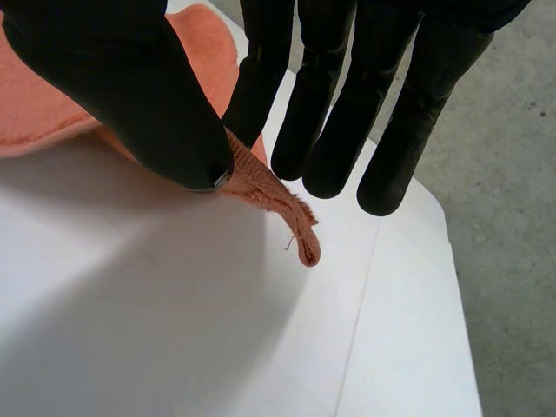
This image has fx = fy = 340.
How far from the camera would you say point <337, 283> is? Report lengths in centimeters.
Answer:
Depth: 27.1 cm.
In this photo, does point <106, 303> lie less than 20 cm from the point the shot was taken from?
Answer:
Yep
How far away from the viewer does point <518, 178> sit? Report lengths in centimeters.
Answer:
Approximately 59.2 cm.
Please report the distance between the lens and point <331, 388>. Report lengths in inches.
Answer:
Maybe 7.9 in.
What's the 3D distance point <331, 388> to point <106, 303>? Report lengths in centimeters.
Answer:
13.5 cm
